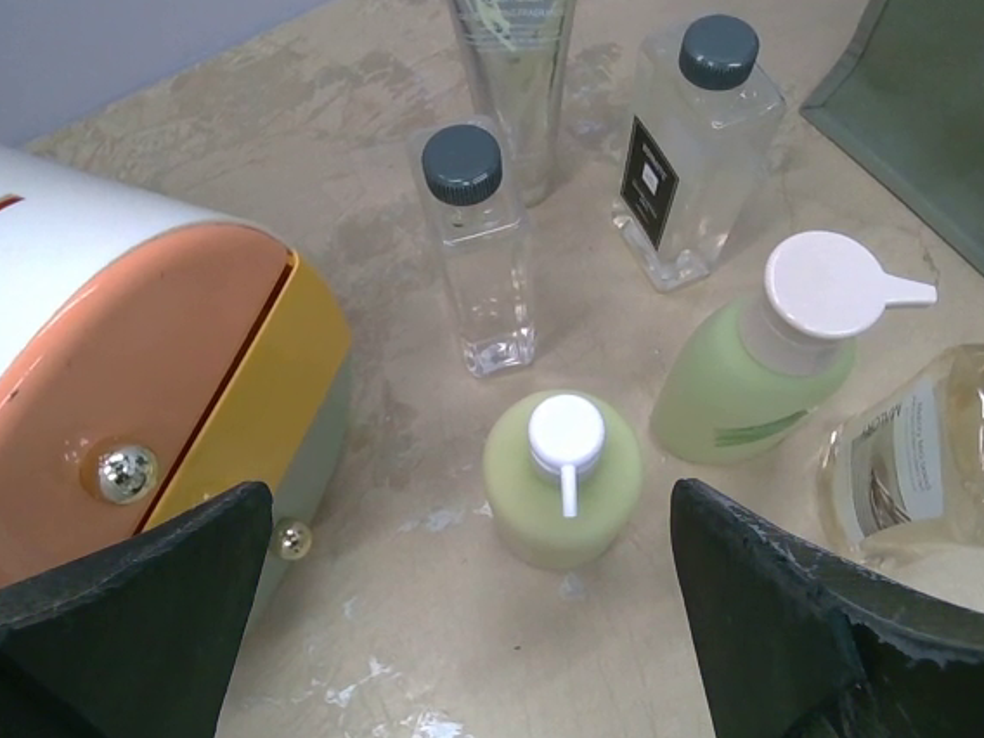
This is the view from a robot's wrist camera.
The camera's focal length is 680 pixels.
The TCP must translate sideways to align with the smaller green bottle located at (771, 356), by 4.9 in to the right.
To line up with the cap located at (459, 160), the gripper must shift left.
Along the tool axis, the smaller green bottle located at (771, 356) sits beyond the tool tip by 4.8 in.
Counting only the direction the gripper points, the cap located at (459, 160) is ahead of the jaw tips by 7.5 in.
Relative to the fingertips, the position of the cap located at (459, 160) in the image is higher.
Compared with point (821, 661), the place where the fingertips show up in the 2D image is higher.
